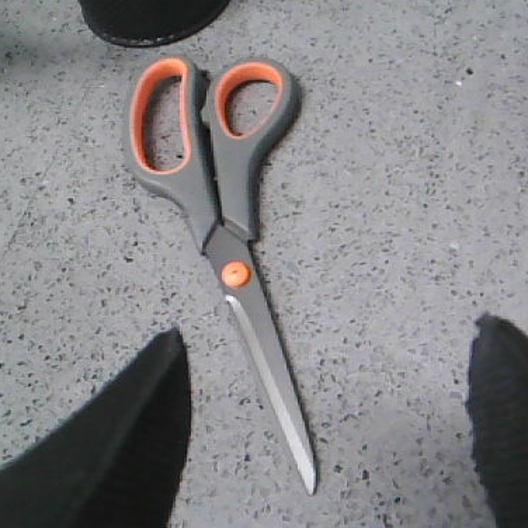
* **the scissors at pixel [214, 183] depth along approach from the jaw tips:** 17.0cm
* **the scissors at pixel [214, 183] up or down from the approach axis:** Down
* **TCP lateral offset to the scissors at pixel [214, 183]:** Left 4.8cm
